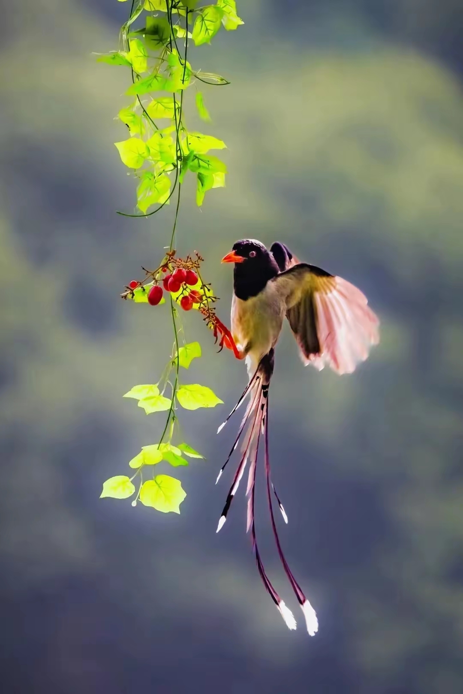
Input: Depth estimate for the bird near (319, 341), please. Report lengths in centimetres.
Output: Roughly 147.1 cm from the viewpoint.
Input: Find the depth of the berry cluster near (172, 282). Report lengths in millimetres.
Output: Looks like 1230 mm.
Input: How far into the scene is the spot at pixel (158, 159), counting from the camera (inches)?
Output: 46.9 in.
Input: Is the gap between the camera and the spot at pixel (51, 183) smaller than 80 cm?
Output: No
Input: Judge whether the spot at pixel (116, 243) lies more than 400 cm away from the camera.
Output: No
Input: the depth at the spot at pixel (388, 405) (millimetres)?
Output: Roughly 1696 mm.
